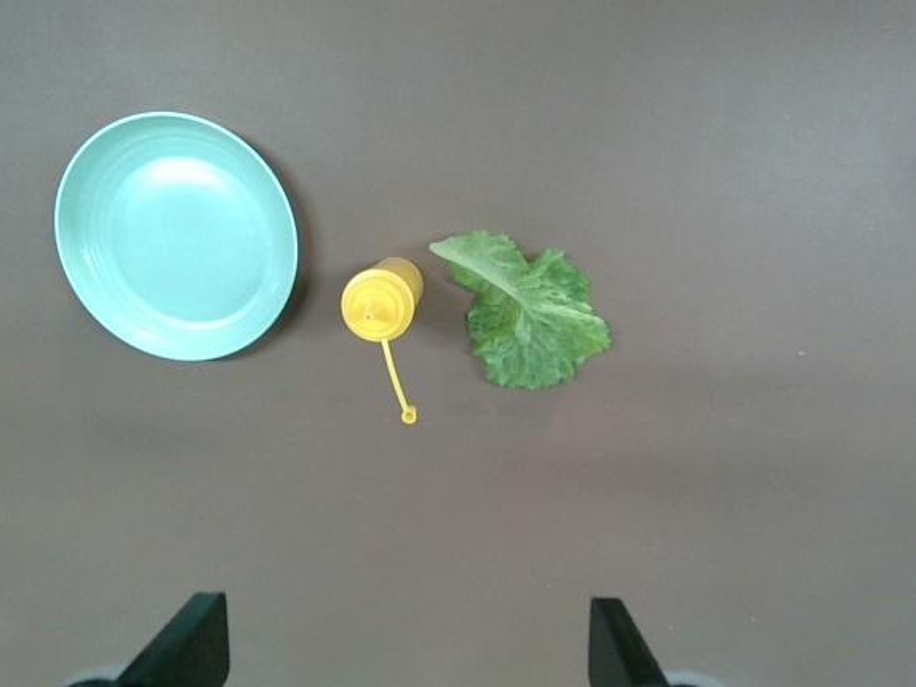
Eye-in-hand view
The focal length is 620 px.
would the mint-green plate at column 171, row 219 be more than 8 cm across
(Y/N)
Y.

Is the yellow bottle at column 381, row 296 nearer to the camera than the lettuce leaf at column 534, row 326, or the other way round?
The yellow bottle.

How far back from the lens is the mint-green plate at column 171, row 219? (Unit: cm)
52.0 cm.

